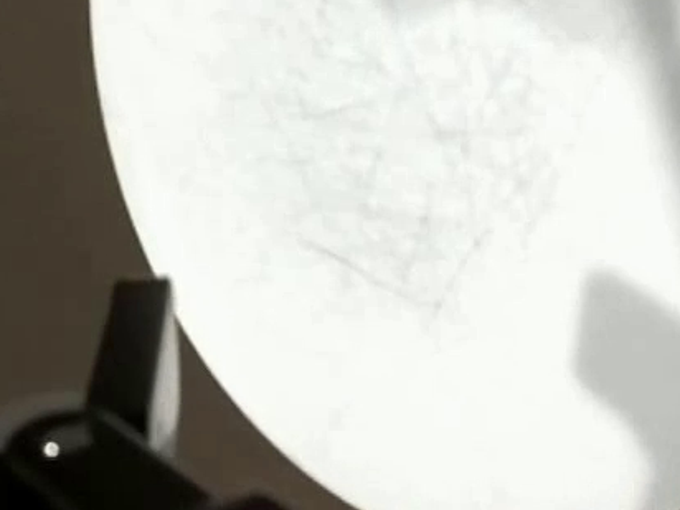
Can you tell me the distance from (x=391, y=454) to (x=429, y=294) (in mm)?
40

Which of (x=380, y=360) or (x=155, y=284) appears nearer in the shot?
(x=155, y=284)

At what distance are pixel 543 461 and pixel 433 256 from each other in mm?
49

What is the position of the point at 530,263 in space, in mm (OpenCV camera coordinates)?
(38, 2, 248)

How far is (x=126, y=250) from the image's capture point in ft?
1.229

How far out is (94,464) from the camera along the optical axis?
4.40 inches

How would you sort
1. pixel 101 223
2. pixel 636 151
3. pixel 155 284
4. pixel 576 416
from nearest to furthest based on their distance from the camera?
1. pixel 155 284
2. pixel 636 151
3. pixel 576 416
4. pixel 101 223

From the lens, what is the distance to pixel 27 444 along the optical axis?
0.114 metres

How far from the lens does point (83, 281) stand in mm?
398

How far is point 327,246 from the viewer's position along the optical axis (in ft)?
0.935

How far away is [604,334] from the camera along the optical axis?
23.8 centimetres

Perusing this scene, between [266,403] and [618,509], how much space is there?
0.312 ft

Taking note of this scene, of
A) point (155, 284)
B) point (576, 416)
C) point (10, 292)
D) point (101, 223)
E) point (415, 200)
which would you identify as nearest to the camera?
point (155, 284)

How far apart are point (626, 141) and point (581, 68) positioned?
1.6 centimetres

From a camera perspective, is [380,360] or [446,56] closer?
[446,56]

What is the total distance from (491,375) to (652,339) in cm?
4.1

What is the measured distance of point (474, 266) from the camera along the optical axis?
10.18 inches

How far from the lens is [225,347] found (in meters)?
0.307

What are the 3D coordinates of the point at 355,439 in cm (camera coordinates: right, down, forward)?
(0.3, 4.3, 28.6)

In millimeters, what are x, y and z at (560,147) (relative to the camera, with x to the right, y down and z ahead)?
(43, -21, 237)

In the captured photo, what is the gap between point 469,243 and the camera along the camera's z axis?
25.8 centimetres

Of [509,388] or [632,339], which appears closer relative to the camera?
[632,339]

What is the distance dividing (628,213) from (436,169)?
4.7cm
